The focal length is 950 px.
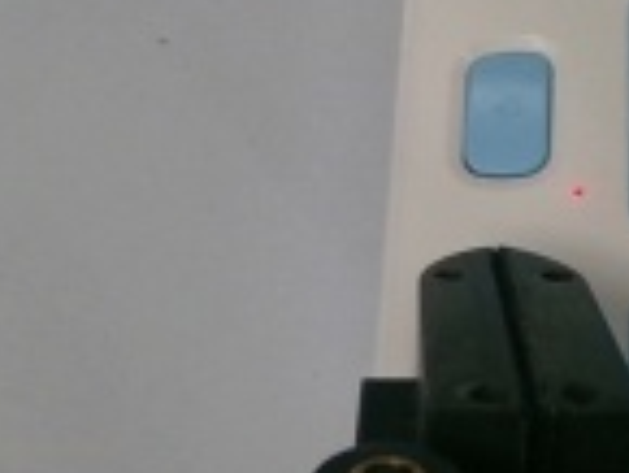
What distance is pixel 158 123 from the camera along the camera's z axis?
0.178 metres

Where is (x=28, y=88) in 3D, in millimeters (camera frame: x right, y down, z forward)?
(-56, -29, 192)

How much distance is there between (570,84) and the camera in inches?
4.74

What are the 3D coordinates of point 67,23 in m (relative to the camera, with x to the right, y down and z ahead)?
(-0.049, -0.042, 0.194)

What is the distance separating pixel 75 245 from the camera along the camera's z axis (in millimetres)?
175

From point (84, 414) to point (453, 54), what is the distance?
0.087 metres

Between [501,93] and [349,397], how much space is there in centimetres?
5.3

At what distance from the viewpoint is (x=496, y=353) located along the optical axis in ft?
0.258

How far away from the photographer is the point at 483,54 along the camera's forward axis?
0.417ft

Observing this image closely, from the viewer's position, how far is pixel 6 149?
189 millimetres

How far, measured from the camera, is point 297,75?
0.170 metres

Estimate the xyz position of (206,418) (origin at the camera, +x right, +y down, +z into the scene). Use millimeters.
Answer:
(-17, 30, 154)

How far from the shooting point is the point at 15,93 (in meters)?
0.193

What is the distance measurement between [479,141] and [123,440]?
7.9 centimetres

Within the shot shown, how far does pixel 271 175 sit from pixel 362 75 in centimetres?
2.4

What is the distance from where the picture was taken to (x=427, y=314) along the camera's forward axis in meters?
0.087
